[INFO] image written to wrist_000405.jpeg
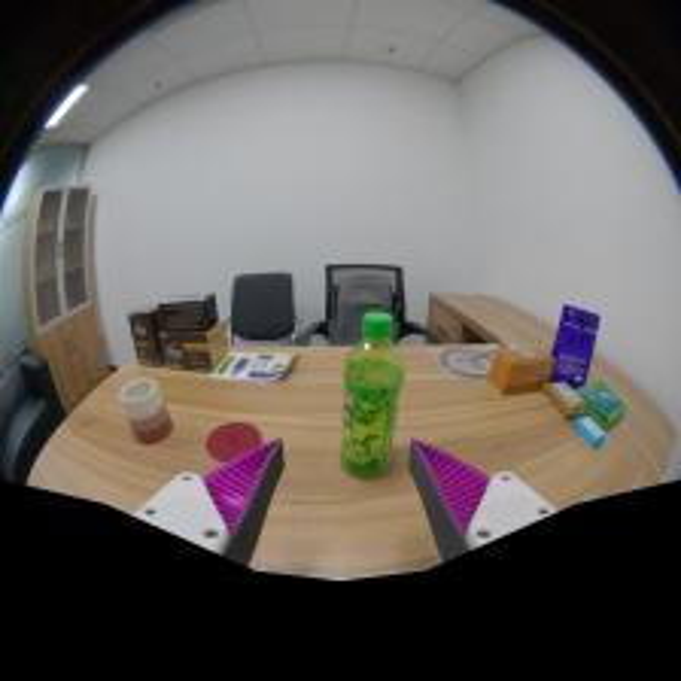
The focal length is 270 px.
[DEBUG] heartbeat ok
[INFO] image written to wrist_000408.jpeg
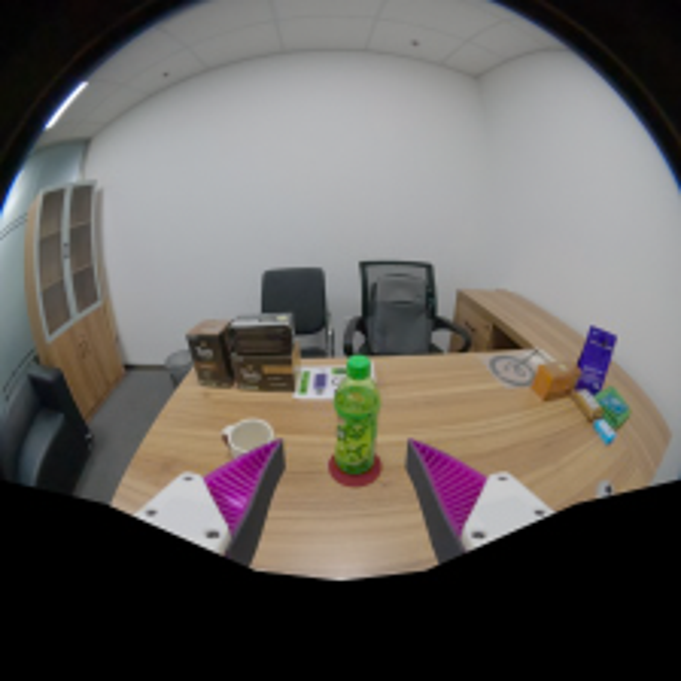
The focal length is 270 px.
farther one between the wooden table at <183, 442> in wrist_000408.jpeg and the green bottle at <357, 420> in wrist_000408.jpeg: wooden table
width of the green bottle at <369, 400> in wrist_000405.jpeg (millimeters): 52
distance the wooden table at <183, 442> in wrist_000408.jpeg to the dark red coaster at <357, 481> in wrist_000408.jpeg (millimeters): 346
